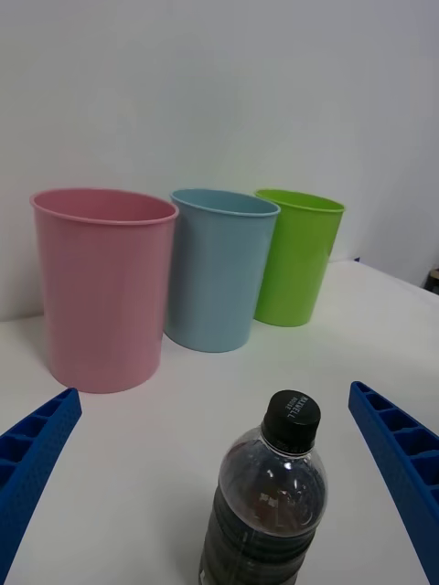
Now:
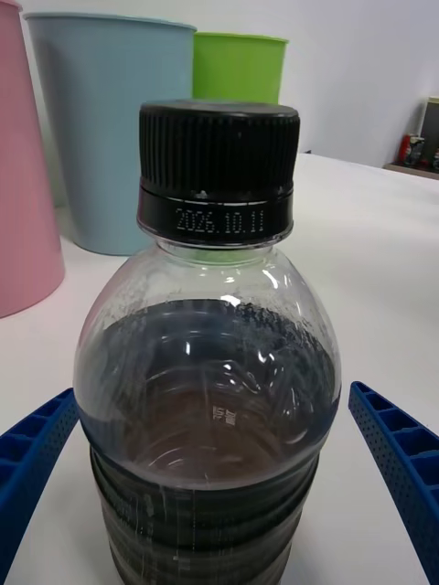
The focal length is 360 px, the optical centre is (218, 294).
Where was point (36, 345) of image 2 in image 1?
[147, 420]
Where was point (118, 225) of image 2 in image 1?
[204, 331]
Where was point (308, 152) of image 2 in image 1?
[357, 259]
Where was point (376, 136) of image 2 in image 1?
[423, 246]
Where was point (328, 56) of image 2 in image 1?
[382, 187]
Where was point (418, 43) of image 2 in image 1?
out of view
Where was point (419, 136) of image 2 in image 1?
out of view
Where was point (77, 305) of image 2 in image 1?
[172, 391]
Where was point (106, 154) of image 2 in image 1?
[207, 288]
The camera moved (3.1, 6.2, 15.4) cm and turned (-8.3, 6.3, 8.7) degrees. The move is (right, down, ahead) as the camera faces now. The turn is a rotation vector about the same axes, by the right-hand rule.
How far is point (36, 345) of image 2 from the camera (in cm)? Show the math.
In image 1: (147, 420)
Lens distortion: small
With the camera's turn undone = (147, 420) rotated by (8.3, -6.3, -8.7) degrees = (125, 378)
Parallax in x = 125 − 36 = 89 px
Pixels from centre = 125 − 218 = -93 px
Depth = (focal length × move right − pixels from centre × move ahead) ÷ parallax = (360 × 3.1 − (-93) × 15.4) ÷ 89 = (1116 − (-1432.2)) ÷ 89 = 2548.2 ÷ 89 = 28.6 cm
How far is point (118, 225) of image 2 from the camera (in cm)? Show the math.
In image 1: (204, 331)
Lens distortion: small
With the camera's turn undone = (204, 331) rotated by (8.3, -6.3, -8.7) degrees = (166, 284)
Parallax in y = 284 − 225 = 59 px
Pixels from centre = 284 − 294 = -10 px
Depth = (focal length × move down − pixels from centre × move ahead) ÷ parallax = (360 × 6.2 − (-10) × 15.4) ÷ 59 = (2232 − (-154)) ÷ 59 = 2386 ÷ 59 = 40.4 cm
